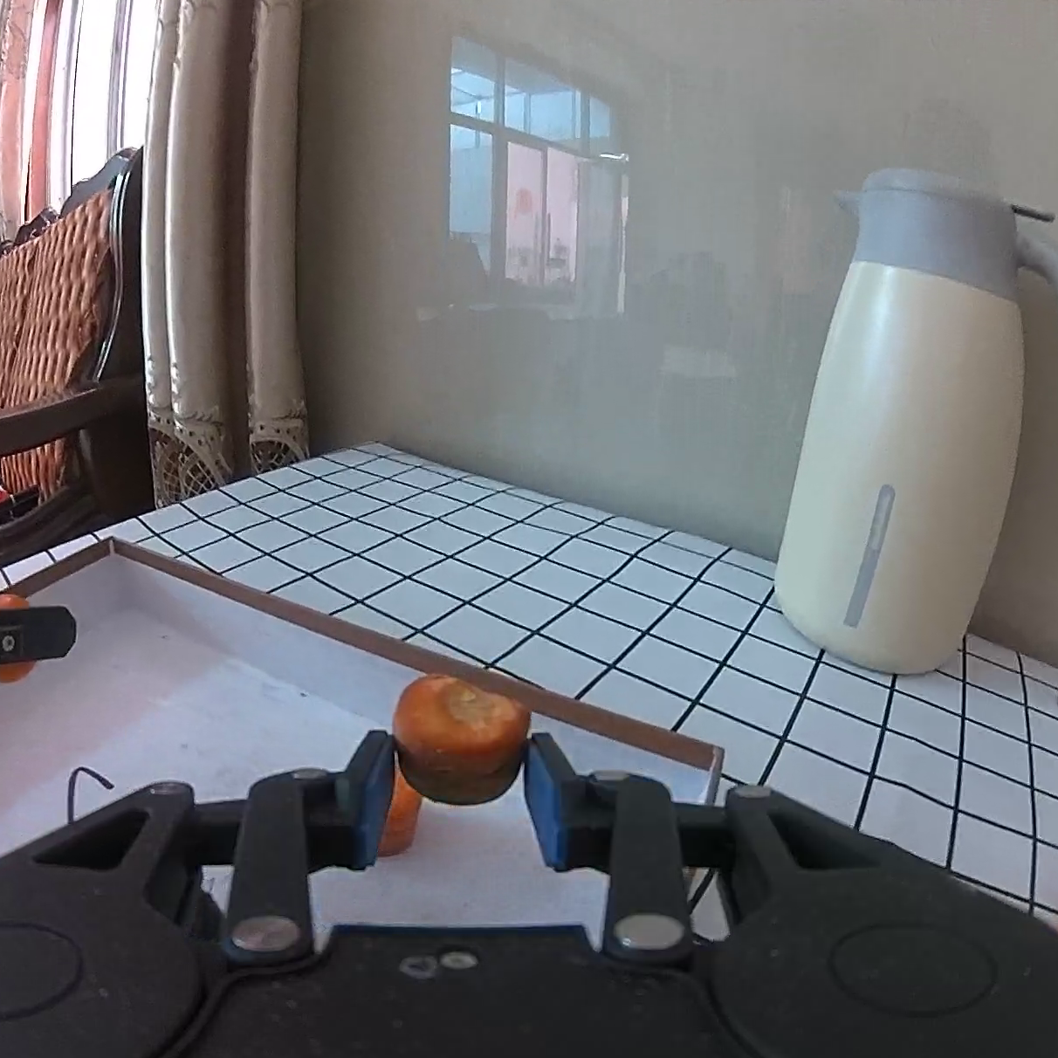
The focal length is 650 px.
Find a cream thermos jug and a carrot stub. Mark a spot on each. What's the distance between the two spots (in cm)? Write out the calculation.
Cream thermos jug: at (922, 437), depth ≈ 25.7 cm
Carrot stub: at (461, 736), depth ≈ 14.2 cm
Difference across the image ≈ 25.2 cm
Depth difference = 25.7 - 14.2 = 11.5 cm
Straight-line distance = √(difference across the image² + depth difference²) = √(25.2² + 11.5²) = 27.7 cm
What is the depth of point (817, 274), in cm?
35.2
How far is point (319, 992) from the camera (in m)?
0.049
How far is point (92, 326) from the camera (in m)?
0.705
